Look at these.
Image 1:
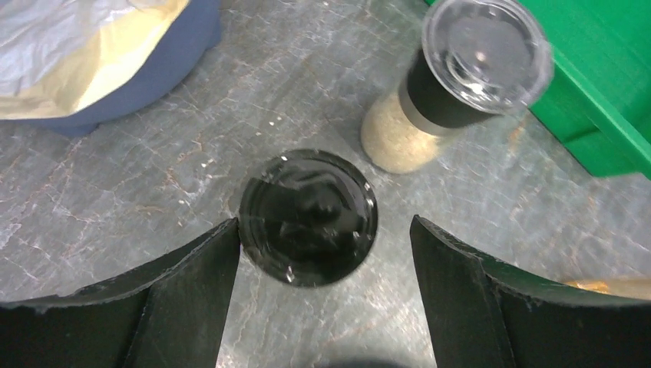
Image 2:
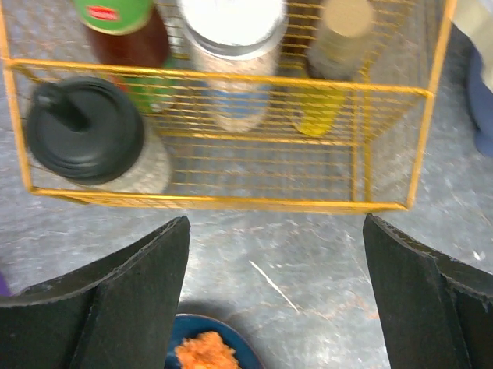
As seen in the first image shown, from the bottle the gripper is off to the left.
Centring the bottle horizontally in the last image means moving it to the right.
